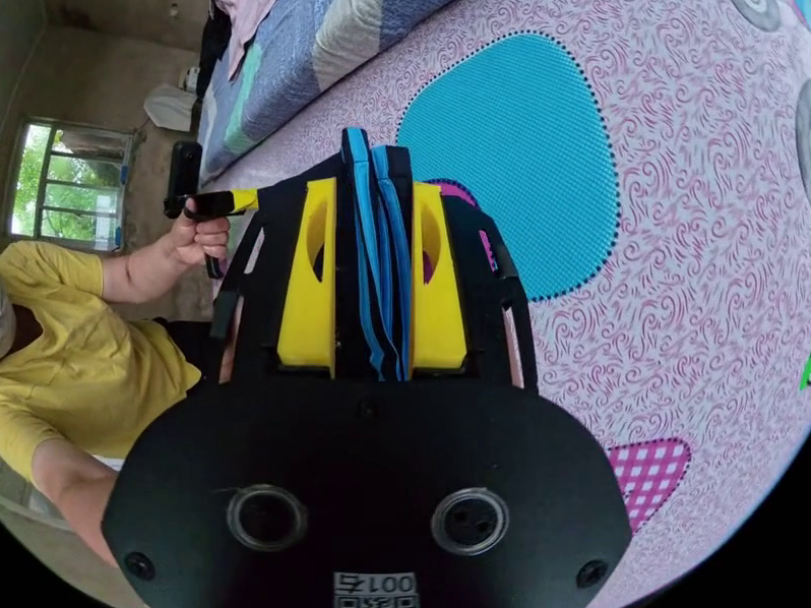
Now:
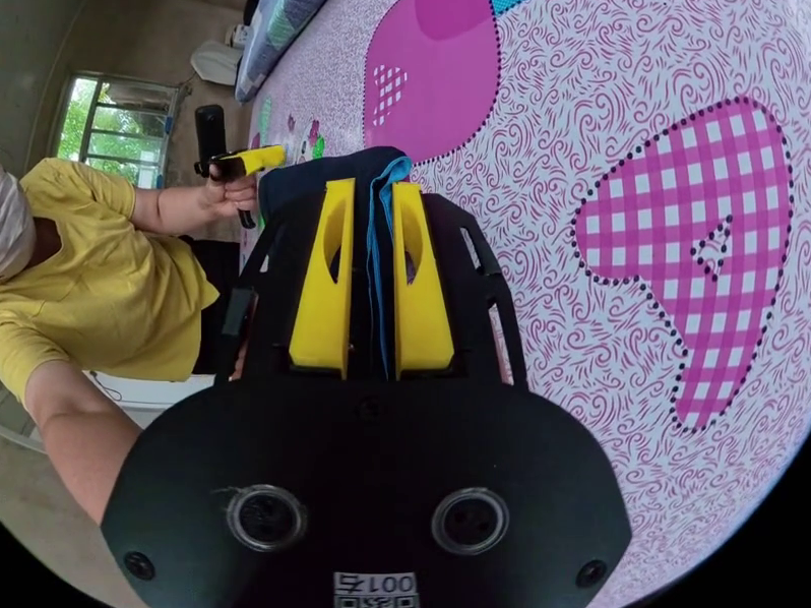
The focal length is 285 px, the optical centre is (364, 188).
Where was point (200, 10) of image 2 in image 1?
[153, 52]
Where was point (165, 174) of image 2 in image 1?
[123, 226]
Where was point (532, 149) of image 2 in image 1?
hidden
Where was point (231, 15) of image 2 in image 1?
[184, 57]
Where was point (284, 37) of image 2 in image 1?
[242, 146]
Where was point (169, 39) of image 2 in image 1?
[122, 82]
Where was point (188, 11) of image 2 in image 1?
[141, 53]
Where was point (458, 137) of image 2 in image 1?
hidden
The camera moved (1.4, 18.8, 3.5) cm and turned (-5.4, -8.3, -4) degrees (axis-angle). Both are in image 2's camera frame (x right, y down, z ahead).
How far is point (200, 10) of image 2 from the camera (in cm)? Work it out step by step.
Match in image 1: (153, 52)
Lens distortion: too large to triangulate
Estimated depth ≈ 400.7 cm
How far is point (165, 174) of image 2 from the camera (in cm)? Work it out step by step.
Match in image 1: (123, 226)
Lens distortion: too large to triangulate
Estimated depth ≈ 368.1 cm
